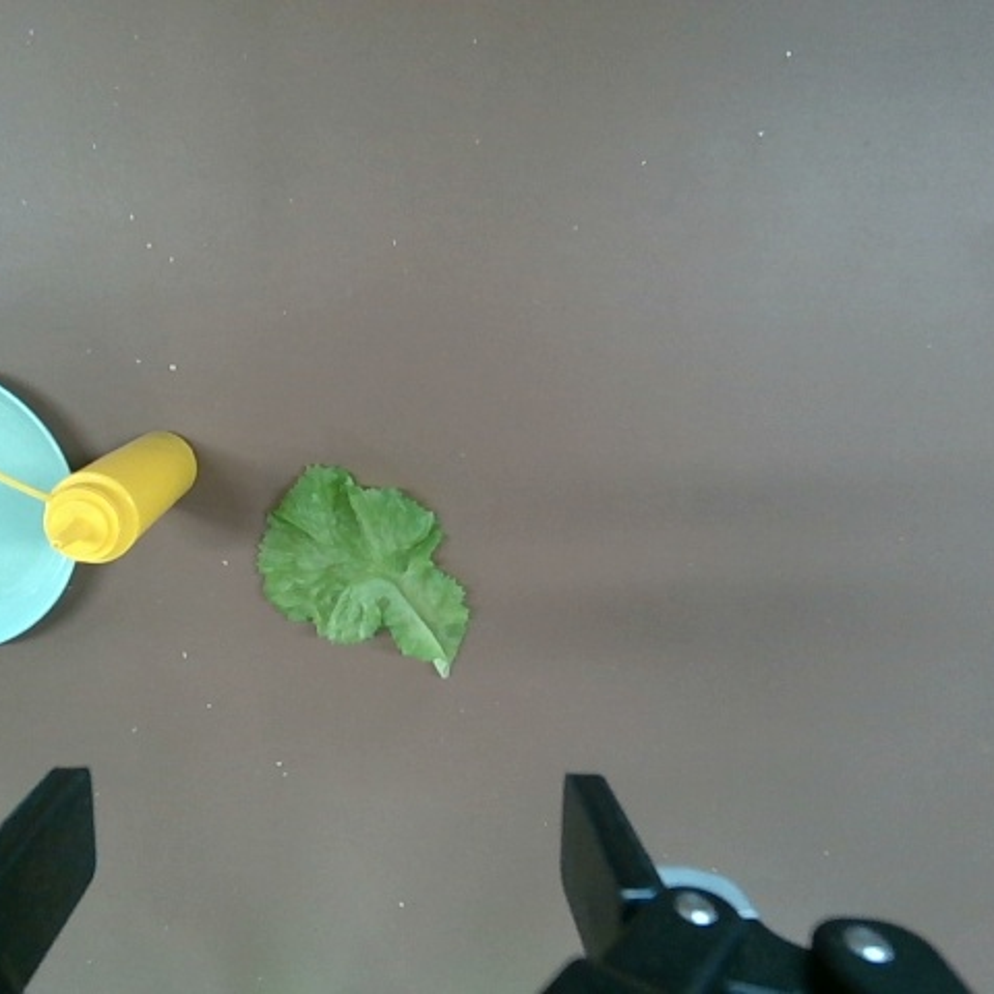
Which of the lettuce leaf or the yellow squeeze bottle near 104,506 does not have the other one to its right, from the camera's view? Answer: the lettuce leaf
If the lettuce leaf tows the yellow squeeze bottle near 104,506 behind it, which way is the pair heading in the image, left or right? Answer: right
